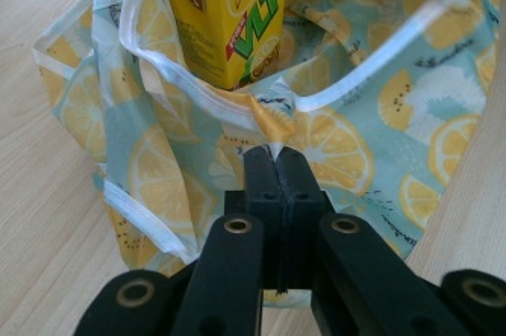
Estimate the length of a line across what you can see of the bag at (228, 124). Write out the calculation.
Physical size ≈ 20.5 cm
Edges: (64, 124), (476, 124)
Apparent size = 476 - 64 = 412 px
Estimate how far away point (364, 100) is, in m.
0.149
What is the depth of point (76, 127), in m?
0.181
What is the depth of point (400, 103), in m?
0.152
